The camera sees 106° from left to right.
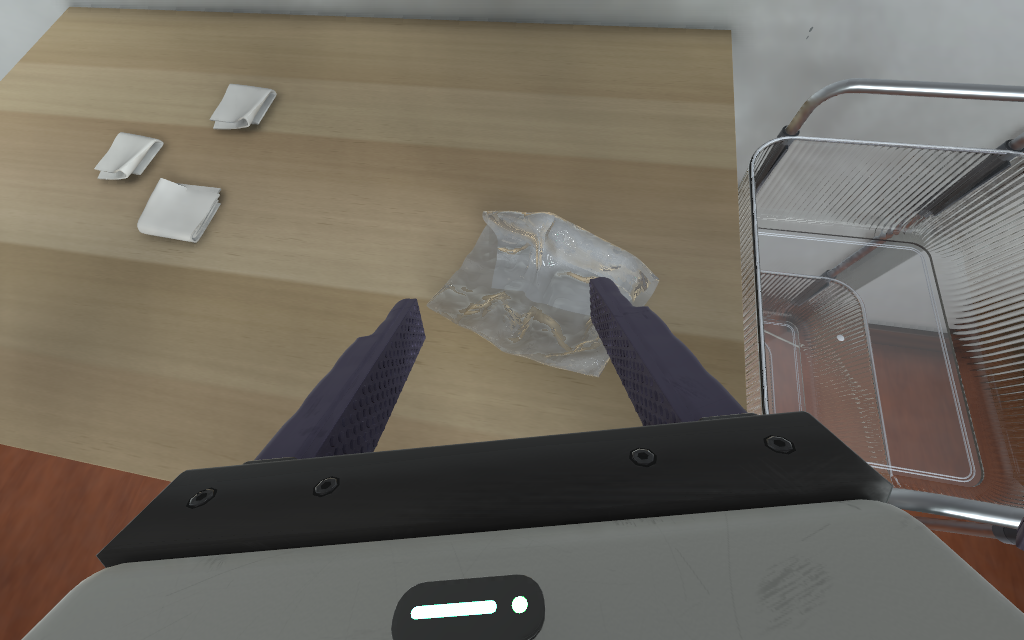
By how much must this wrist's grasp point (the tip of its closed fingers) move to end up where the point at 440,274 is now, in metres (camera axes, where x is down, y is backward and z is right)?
(-0.042, -0.203, -0.072)

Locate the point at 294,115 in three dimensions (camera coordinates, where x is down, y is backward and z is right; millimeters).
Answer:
(-274, -519, -292)

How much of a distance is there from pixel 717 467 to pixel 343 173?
51.7 centimetres

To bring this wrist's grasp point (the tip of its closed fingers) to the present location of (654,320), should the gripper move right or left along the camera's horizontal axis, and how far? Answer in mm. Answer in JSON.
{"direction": "right", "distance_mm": 57}

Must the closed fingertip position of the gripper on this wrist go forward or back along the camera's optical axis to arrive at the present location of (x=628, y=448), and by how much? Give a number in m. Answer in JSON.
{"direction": "back", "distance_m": 0.136}

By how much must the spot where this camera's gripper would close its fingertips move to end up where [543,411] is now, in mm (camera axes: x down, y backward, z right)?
(89, -142, 32)

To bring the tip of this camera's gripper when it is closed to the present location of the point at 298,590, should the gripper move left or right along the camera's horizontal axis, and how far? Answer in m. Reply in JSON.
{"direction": "left", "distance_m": 0.026}

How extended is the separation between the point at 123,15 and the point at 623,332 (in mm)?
984

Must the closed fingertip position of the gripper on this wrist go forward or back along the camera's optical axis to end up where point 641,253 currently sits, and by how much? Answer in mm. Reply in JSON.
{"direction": "forward", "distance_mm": 195}

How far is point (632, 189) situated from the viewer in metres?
0.434

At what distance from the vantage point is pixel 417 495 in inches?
2.66

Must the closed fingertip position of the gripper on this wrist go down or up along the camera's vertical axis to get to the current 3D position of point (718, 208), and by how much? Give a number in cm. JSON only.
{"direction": "up", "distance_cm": 11.4}

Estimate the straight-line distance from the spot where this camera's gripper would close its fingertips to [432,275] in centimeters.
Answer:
22.3

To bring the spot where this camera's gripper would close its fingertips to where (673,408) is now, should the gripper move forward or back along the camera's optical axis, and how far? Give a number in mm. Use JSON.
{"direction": "back", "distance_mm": 110}

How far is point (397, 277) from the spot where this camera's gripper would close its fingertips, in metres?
0.241

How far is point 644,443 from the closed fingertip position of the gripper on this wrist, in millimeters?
141

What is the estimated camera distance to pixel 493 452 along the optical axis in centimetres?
7.5

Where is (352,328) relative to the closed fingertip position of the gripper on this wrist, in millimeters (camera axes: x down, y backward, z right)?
(15, -187, -159)

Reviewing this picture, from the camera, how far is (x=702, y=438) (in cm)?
7.2

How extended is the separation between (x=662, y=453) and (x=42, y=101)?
0.940 metres
